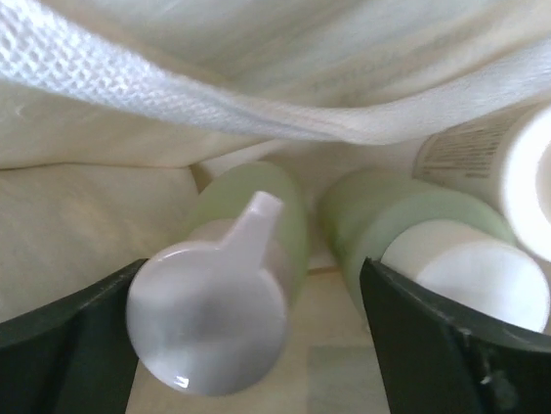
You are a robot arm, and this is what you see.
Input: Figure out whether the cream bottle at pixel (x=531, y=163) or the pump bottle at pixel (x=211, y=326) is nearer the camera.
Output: The pump bottle, it seems.
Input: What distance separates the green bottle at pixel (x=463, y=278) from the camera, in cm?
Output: Roughly 11.1 cm from the viewpoint.
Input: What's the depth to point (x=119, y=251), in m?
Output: Maybe 0.165 m.
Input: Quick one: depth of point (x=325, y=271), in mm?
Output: Approximately 266 mm.
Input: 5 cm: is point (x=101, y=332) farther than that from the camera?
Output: yes
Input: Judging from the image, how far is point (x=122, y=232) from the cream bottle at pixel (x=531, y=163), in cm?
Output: roughly 16.5 cm
